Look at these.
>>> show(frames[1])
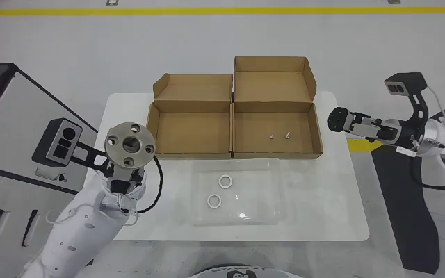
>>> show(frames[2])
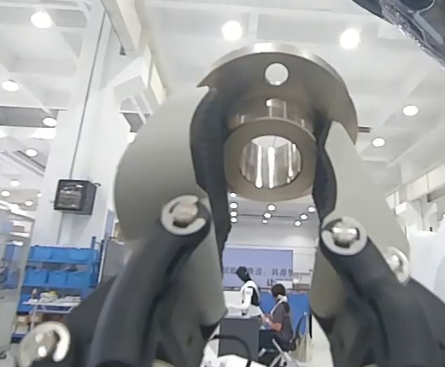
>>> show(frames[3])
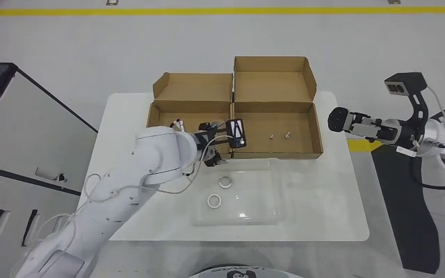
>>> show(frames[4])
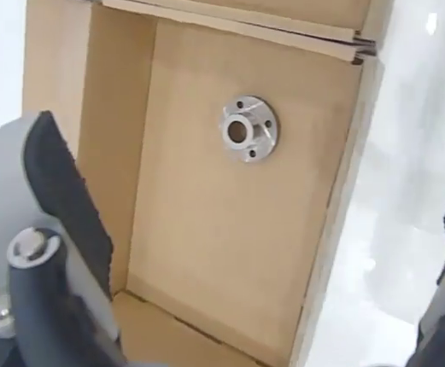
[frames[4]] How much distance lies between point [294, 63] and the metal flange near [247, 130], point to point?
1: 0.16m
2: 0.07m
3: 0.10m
2
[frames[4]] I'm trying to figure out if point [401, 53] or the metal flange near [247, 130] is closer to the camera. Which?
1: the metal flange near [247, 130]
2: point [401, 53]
2
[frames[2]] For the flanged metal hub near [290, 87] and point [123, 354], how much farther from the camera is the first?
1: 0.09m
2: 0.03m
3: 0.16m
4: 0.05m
4
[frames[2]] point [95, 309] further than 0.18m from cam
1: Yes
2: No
2
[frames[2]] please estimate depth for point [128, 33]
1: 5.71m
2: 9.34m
1
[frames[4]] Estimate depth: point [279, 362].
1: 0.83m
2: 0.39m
2
